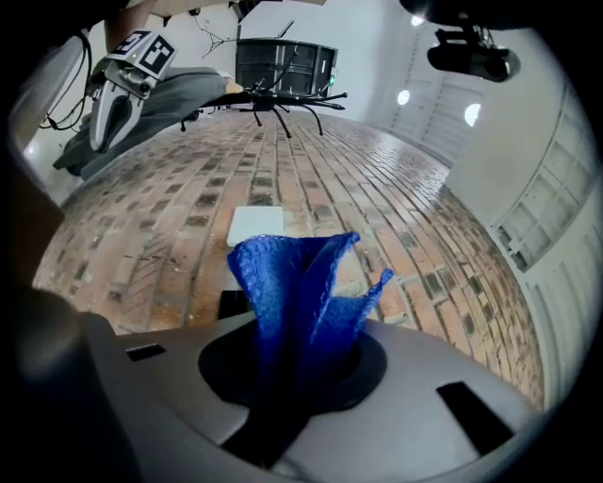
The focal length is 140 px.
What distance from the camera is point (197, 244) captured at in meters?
0.199

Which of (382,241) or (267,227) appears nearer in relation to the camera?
(267,227)

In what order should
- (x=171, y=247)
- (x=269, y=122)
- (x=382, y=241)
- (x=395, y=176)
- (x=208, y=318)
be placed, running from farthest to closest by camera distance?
(x=269, y=122) → (x=395, y=176) → (x=382, y=241) → (x=171, y=247) → (x=208, y=318)

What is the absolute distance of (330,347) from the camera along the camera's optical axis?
0.067 m

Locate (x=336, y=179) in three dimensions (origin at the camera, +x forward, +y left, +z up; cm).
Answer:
(39.5, -10.5, 16.9)

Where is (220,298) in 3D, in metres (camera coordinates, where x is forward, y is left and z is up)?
(0.144, 0.093, -0.071)

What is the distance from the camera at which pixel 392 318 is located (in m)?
0.160

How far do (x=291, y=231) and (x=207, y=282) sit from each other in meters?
0.150

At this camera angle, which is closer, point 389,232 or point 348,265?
point 348,265

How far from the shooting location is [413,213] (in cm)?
34.1

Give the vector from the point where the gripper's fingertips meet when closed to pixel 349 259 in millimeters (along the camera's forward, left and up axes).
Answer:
(111, -83, 17)

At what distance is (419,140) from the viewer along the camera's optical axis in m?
2.702

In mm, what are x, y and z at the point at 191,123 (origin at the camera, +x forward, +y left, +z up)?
(1170, 1309, 1366)

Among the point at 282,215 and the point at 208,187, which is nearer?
the point at 282,215

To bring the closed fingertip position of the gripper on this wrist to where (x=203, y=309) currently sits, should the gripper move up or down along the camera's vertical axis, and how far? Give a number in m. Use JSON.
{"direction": "down", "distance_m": 0.035}

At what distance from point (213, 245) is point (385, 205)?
40.1cm

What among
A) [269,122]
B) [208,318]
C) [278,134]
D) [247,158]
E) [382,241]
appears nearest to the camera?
[208,318]

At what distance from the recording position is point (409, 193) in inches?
16.61

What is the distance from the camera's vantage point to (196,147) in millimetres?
514

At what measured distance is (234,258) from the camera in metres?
0.092

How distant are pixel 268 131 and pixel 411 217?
2.949 feet

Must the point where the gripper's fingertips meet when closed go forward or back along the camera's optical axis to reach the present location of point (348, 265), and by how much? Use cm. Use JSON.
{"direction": "forward", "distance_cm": 10.4}

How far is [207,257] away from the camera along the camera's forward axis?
18.9cm

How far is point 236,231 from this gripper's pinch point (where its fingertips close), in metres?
0.157

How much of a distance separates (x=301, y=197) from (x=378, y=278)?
0.224m

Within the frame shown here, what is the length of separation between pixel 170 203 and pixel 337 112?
484.4 cm

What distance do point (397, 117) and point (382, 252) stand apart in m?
5.447
